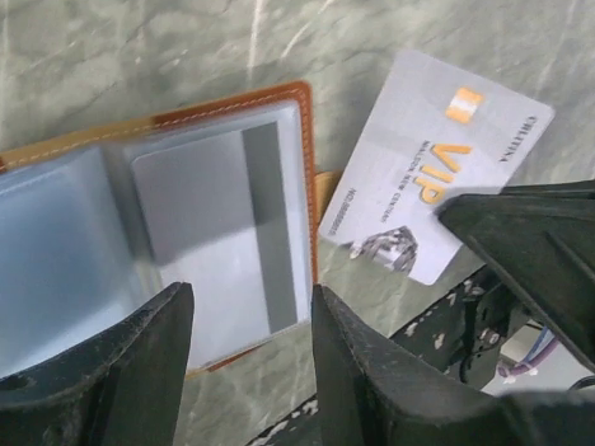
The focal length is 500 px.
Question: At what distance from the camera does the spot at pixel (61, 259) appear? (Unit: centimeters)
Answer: 13.6 cm.

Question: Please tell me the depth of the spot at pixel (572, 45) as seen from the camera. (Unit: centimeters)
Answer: 32.5 cm.

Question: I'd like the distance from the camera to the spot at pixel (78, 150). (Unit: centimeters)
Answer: 14.1 cm.

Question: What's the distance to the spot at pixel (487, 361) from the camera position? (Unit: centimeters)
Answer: 38.5 cm.

